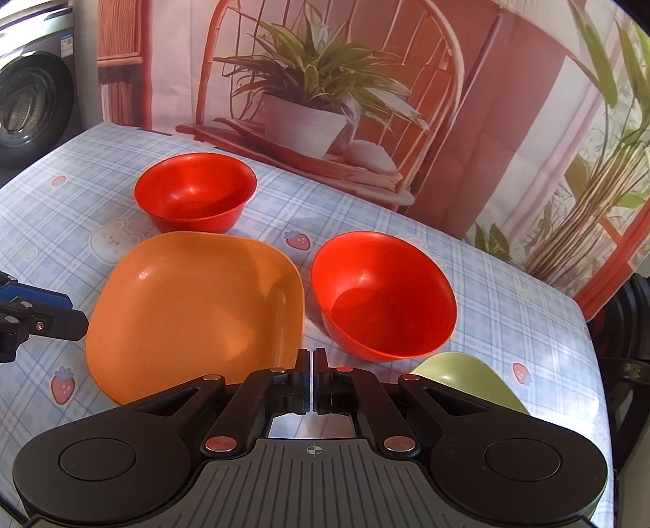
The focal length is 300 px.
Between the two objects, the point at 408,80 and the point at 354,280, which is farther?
the point at 408,80

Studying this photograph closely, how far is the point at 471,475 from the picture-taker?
43 mm

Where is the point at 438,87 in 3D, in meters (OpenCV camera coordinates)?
(0.176, -0.272, 0.331)

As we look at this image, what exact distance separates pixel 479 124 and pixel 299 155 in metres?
0.296

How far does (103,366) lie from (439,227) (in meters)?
0.529

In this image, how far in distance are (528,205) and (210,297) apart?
0.491 m

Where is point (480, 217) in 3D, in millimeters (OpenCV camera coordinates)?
(291, -114, 457)

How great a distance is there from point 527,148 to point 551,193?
0.294 ft

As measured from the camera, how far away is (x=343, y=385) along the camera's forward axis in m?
0.100

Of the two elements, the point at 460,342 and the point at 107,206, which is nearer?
the point at 460,342

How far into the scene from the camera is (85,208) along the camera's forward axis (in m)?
0.278

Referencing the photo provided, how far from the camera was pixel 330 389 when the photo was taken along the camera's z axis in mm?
100

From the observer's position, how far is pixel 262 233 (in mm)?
303

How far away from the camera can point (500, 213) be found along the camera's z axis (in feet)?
1.424

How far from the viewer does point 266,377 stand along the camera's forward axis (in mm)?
95

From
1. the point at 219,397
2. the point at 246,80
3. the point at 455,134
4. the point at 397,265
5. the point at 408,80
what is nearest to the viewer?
the point at 219,397

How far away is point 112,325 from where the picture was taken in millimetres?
185

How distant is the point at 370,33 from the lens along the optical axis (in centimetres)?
30.0

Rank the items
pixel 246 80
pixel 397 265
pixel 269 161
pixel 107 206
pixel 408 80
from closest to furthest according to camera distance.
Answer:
1. pixel 397 265
2. pixel 107 206
3. pixel 408 80
4. pixel 246 80
5. pixel 269 161

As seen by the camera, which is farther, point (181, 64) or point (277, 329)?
point (181, 64)

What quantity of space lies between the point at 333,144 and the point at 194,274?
1.079 ft

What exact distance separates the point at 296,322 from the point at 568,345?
1.205 feet

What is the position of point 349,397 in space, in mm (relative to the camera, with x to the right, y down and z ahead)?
(13, 38, 96)
